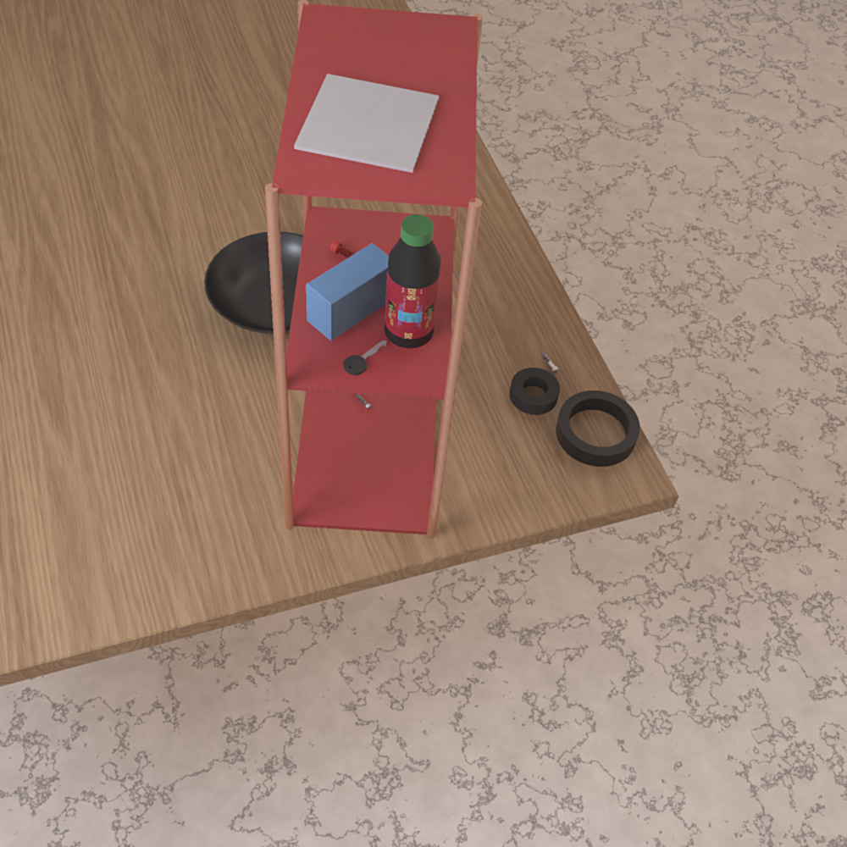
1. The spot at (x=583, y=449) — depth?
1.41m.
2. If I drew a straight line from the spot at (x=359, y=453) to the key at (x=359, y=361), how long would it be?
0.27m.
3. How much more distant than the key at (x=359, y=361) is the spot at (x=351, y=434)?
0.26m.
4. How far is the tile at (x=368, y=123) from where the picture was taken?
0.98m.
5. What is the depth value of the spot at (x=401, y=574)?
1.33m.
